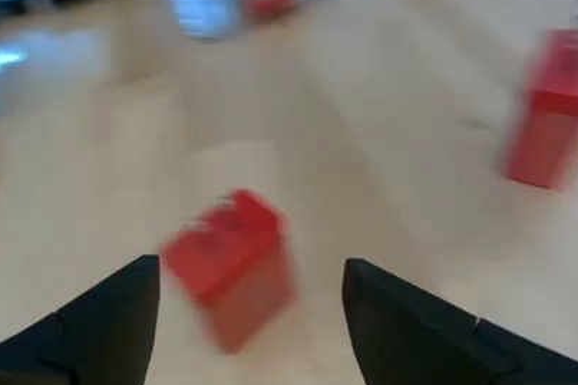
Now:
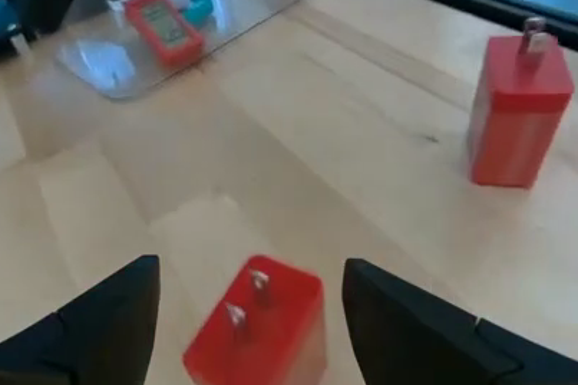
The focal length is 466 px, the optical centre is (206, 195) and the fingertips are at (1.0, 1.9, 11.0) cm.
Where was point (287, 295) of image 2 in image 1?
[252, 224]
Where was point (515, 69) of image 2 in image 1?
[559, 66]
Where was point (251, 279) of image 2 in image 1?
[228, 206]
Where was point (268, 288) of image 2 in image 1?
[238, 214]
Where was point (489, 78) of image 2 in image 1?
[534, 72]
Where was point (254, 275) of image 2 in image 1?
[230, 201]
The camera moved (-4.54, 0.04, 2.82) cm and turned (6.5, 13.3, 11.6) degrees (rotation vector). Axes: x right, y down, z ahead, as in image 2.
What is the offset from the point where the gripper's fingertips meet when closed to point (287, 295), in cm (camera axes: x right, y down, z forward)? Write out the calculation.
In image 1: (252, 224)
Lens distortion: small
Corrected for the turn = (252, 224) rotated by (-6.5, -13.3, -11.6) degrees = (154, 279)
Parallax in x = 154 − 287 = -133 px
Pixels from centre = 154 − 206 = -52 px
Depth = (focal length × move right − pixels from centre × move ahead) / parallax = (466 × (-4.54) − (-52) × 2.82) / (-133) = (-2115.64 − (-146.64)) / (-133) = -1969 / (-133) = 14.8 cm
Right of the camera = (x − centre x) × depth / focal length = (287 − 206) × 14.8 / 466 = 2.6 cm
Down from the camera = (y − centre y) × depth / focal length = (295 − 195) × 14.8 / 466 = 3.2 cm
Offset = (right, down, depth) − fingertips = (2.6, 3.2, 14.8) − (1.0, 1.9, 11.0) = (1.6, 1.3, 3.8) cm
Between the fingers? no
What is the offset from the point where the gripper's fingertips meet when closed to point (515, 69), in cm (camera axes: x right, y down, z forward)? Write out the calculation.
In image 1: (559, 66)
Lens distortion: small
Corrected for the turn = (559, 66) rotated by (-6.5, -13.3, -11.6) degrees = (383, 86)
Parallax in x = 383 − 515 = -132 px
Pixels from centre = 383 − 206 = 177 px
Depth = (focal length × move right − pixels from centre × move ahead) / parallax = (466 × (-4.54) − 177 × 2.82) / (-132) = (-2115.64 − 499.14) / (-132) = -2614.78 / (-132) = 19.8 cm
Right of the camera ≈ 13.3 cm
Down from the camera ≈ -5.4 cm
Offset = (right, down, depth) − fingertips = (13.3, -5.4, 19.8) − (1.0, 1.9, 11.0) = (12.3, -7.3, 8.8) cm
Between the fingers? no
